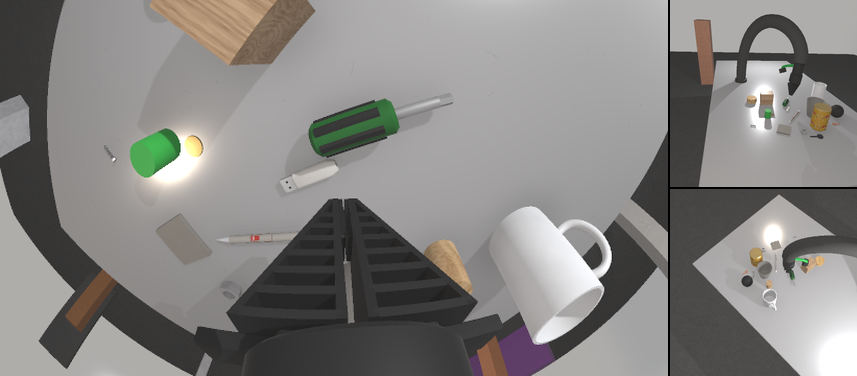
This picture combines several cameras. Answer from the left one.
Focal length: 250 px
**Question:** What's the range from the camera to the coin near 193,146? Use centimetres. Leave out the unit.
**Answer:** 19.3

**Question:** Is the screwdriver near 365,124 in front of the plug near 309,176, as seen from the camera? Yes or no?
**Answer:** yes

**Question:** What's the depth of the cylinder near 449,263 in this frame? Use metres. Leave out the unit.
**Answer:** 0.192

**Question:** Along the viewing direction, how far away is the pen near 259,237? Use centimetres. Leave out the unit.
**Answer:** 22.6

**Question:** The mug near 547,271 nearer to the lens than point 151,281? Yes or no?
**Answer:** yes

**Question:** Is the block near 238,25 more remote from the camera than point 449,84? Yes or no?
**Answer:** no

